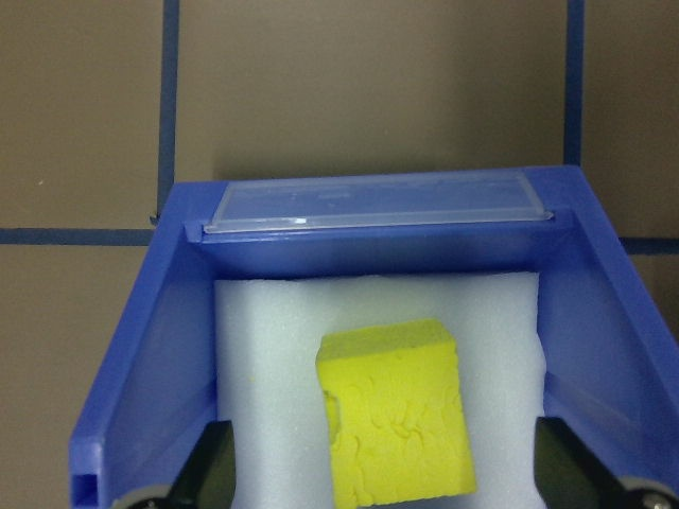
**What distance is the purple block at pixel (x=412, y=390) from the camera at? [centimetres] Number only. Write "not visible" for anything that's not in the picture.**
not visible

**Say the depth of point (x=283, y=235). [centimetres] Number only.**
22.4

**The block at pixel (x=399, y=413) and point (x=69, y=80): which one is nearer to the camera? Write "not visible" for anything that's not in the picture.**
block at pixel (x=399, y=413)

